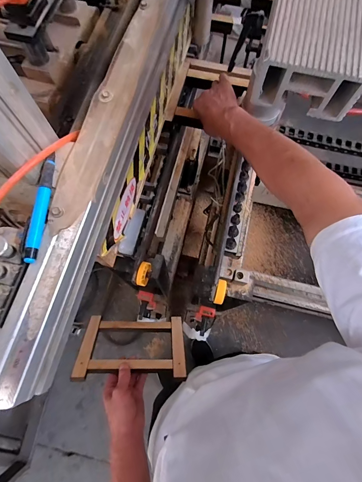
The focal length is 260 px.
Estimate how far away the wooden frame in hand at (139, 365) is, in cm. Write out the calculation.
Edges: (79, 349), (184, 347)
True size across the view ≈ 25.4 cm
Size in the image = √((184 − 79)² + (349 − 347)²) = 105 px
Distance = focal length × true size ÷ size in the image = 260 × 25.4 ÷ 105 = 62.9 cm
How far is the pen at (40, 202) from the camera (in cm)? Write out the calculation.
Edges: (53, 153), (27, 263)
True size across the view ≈ 11.5 cm
Size in the image = √((53 − 27)² + (263 − 153)²) = 113 px
Distance = focal length × true size ÷ size in the image = 260 × 11.5 ÷ 113 = 26.5 cm
